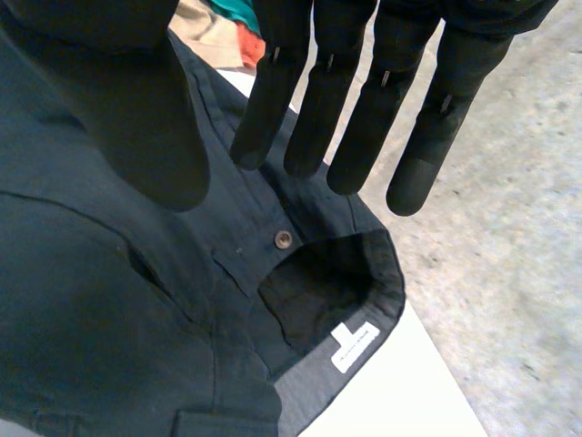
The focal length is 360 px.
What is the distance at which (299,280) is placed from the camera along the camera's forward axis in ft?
1.255

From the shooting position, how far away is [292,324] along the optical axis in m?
0.337

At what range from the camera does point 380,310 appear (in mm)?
385

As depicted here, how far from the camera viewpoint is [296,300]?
1.183 ft

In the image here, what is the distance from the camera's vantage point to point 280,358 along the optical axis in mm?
304

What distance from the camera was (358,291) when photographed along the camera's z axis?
0.405m

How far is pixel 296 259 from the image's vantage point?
403 millimetres

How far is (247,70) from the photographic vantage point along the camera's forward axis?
2.075ft
